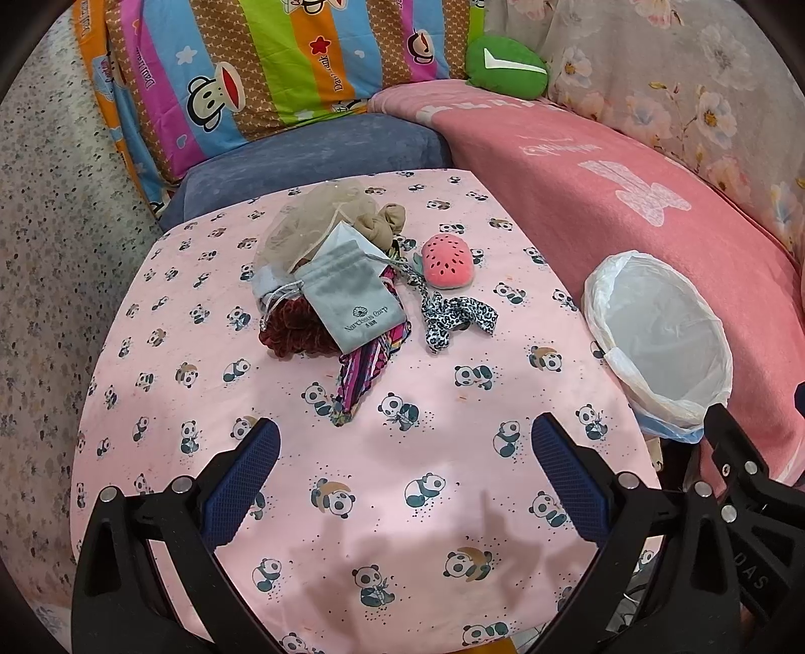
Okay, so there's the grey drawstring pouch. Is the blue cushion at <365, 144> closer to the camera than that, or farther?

Farther

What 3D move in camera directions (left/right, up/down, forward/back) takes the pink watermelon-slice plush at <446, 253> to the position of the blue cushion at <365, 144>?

14.7 cm left, then 39.6 cm up, then 37.5 cm forward

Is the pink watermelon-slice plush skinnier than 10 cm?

Yes

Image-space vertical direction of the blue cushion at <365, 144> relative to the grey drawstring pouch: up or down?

Up

